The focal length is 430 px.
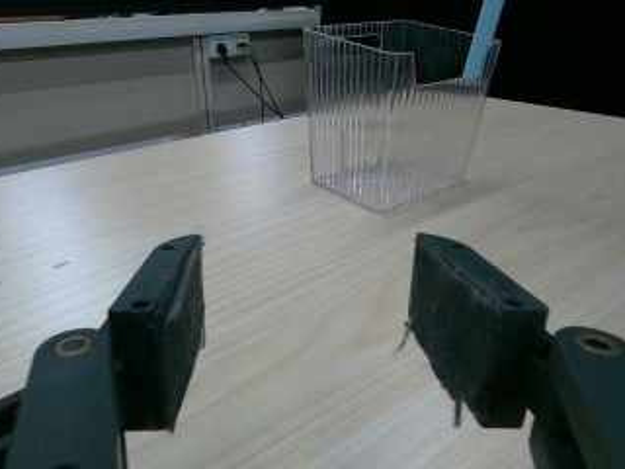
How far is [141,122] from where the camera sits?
1493 mm

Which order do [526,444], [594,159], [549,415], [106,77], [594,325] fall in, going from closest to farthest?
[549,415] < [526,444] < [594,325] < [594,159] < [106,77]

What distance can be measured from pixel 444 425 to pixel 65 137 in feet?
5.078

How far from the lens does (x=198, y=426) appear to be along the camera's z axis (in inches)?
5.85

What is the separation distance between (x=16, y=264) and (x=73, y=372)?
22.5cm

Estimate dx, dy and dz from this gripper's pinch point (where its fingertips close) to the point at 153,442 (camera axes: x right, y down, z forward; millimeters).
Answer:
(-55, 65, 28)

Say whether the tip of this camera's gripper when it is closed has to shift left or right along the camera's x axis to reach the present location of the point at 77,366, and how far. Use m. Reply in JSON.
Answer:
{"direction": "left", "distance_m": 0.035}

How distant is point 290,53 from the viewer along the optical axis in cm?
169.3

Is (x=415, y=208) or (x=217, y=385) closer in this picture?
(x=217, y=385)

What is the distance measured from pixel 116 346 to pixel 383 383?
0.126 m

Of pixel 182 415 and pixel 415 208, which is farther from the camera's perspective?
pixel 415 208

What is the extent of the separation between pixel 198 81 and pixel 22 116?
0.600 m

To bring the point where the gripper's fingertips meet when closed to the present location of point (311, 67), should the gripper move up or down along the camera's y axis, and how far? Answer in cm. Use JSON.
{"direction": "up", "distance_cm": 12.6}

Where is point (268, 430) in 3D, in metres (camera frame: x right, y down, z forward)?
(-0.016, 0.069, 0.149)

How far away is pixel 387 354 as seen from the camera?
0.604 ft

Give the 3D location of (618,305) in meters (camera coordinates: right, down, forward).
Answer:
(0.148, 0.035, 0.218)

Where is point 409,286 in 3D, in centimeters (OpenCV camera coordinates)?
(5.0, 2.7, 22.9)

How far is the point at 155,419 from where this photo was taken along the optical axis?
7.1 cm

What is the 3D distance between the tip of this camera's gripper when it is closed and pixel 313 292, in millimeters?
110

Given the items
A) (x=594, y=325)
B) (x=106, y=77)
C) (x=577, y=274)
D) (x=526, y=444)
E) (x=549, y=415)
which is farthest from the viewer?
(x=106, y=77)

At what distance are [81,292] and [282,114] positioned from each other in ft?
5.480

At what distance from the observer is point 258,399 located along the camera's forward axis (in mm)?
161

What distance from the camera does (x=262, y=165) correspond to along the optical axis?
0.389 metres

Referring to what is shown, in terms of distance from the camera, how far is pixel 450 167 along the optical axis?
0.329m

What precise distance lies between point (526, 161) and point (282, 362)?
1.078 feet

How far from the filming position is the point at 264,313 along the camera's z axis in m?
0.205

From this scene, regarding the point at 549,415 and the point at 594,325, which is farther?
the point at 594,325
